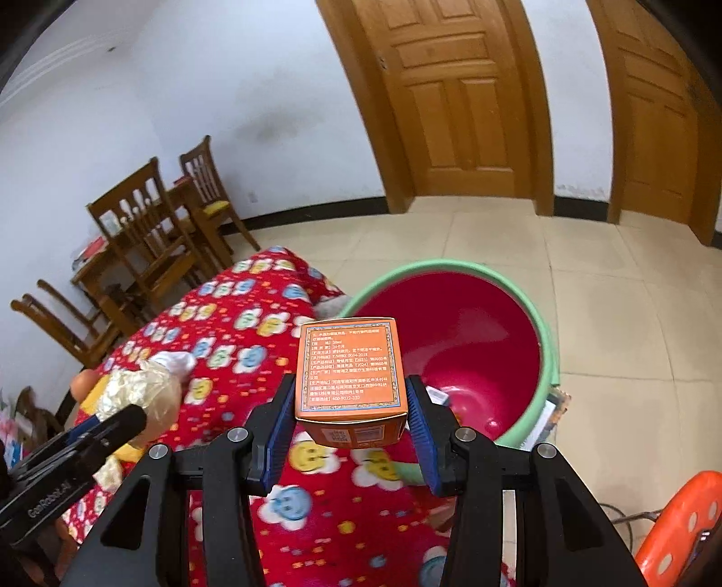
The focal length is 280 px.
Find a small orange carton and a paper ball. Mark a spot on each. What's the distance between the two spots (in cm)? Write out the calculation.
Small orange carton: pixel (350, 375), depth: about 11.2 cm
Paper ball: pixel (140, 393), depth: about 13.2 cm
Difference across the image: about 13.6 cm
Depth difference = 13.2 - 11.2 = 2.0 cm
Distance = sqrt(difference across the image^2 + depth difference^2) = sqrt(13.6^2 + 2.0^2) = 13.7 cm
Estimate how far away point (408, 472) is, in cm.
17.7
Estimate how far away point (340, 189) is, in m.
1.709
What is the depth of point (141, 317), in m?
1.265
